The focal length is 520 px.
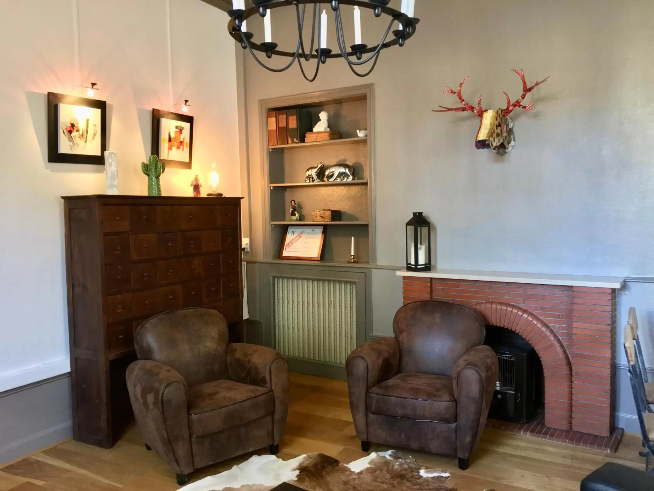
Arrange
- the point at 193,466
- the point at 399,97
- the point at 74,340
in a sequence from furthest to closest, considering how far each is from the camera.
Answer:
1. the point at 399,97
2. the point at 74,340
3. the point at 193,466

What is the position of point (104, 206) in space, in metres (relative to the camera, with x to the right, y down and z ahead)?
(-1.38, -0.24, 3.26)

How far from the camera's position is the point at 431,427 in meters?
3.02

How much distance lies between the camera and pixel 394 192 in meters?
4.26

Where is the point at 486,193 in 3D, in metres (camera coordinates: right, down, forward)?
(1.18, -0.39, 3.87)

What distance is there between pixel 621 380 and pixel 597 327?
493 millimetres

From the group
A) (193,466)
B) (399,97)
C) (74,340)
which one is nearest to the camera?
(193,466)

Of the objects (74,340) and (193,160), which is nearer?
(74,340)

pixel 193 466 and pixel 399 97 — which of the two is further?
pixel 399 97

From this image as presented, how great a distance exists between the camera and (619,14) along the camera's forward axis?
3338 mm

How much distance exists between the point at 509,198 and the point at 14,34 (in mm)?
3412

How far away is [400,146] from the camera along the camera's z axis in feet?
13.8

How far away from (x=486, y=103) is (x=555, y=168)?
68cm

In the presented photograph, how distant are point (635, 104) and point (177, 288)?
10.8 feet

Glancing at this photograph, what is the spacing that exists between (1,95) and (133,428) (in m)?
2.34

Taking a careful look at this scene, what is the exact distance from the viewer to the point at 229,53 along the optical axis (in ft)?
16.1

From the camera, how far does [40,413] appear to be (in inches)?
134

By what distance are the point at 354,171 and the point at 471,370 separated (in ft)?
7.53

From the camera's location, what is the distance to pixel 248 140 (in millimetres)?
4988

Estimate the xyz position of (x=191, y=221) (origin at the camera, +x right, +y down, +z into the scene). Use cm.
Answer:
(-101, -18, 389)

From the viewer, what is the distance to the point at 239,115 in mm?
4984

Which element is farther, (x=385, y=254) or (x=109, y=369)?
(x=385, y=254)

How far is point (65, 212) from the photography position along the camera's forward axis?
3463 mm
